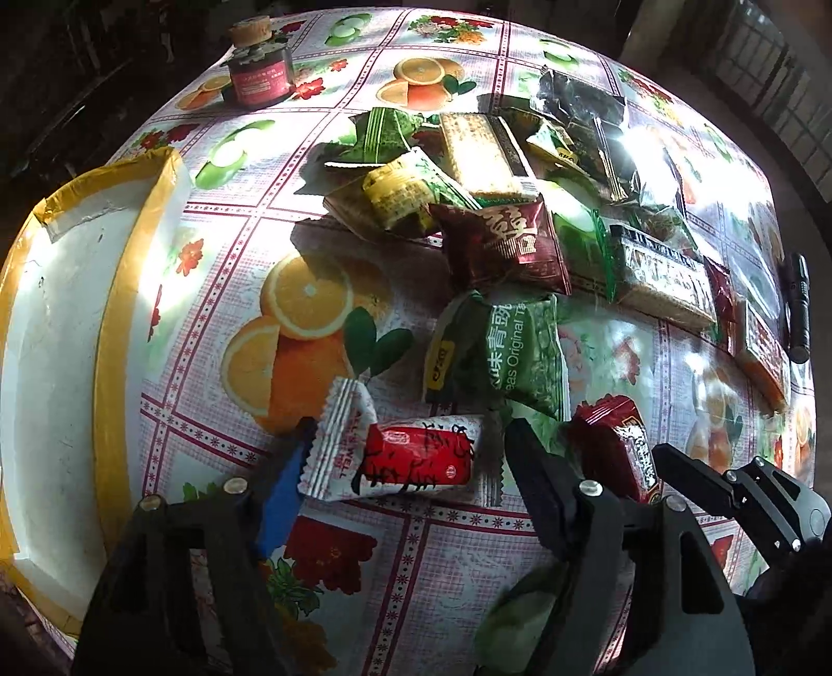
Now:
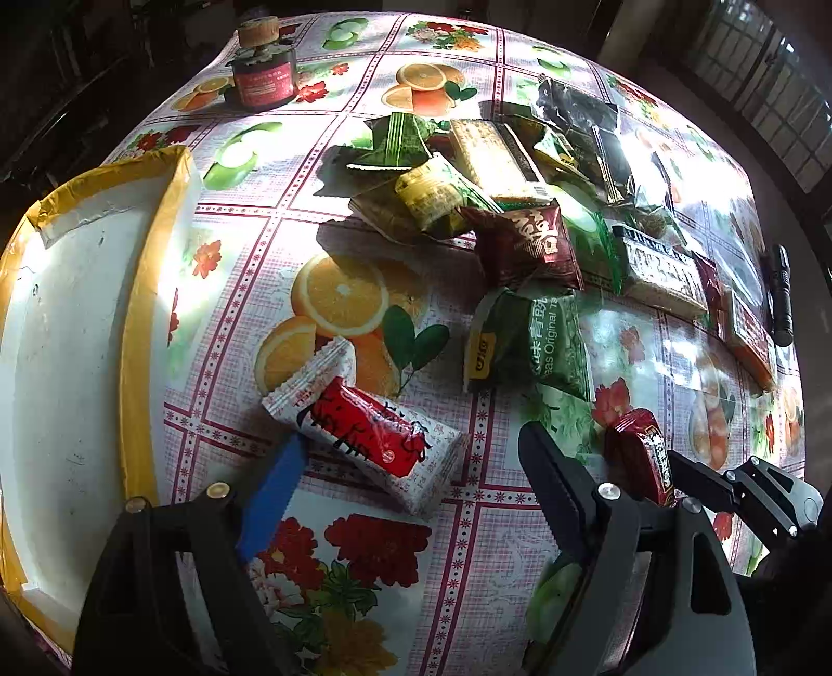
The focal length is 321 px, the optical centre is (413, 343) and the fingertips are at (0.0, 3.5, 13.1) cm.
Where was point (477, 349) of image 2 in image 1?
[435, 357]
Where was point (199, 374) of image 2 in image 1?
[173, 368]
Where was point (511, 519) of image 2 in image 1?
[463, 540]
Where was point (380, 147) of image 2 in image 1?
[359, 143]
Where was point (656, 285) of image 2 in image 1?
[656, 292]
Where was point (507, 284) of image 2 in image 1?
[478, 287]
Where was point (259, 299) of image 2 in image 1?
[231, 298]
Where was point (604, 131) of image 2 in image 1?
[608, 124]
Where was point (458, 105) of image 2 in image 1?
[455, 99]
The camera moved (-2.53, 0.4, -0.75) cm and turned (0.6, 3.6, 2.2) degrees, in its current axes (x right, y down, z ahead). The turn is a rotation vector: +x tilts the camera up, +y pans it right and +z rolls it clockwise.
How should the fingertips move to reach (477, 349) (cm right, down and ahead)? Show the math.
In image 1: (435, 357)
Lens distortion: small
Without the rotation = (435, 357) rotated by (-0.6, -3.6, -2.2) degrees = (415, 360)
Disparity in x = 415 - 477 = -62 px
Pixels from centre = 415 - 413 = 2 px
Depth = (focal length * move right - pixels from centre * move ahead) / disparity = (321 * (-2.53) - 2 * (-0.75)) / (-62) = (-812.13 - (-1.5)) / (-62) = -810.63 / (-62) = 13.1 cm
Right of the camera = (x - centre x) * depth / focal length = (477 - 413) * 13.1 / 321 = 2.6 cm
Down from the camera = (y - centre y) * depth / focal length = (349 - 343) * 13.1 / 321 = 0.2 cm
Offset = (right, down, depth) - fingertips = (2.6, 0.2, 13.1) - (0.0, 3.5, 13.1) = (2.6, -3.3, 0.0) cm
Between the fingers? no
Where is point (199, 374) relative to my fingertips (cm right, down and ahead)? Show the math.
In image 1: (173, 368)
Lens distortion: too large to triangulate
Depth ≈ 12.4 cm
Right of the camera ≈ -9.9 cm
Down from the camera ≈ 1.5 cm
Offset = (right, down, depth) - fingertips = (-9.9, 1.5, 12.4) - (0.0, 3.5, 13.1) = (-9.9, -2.0, -0.7) cm
Between the fingers? no
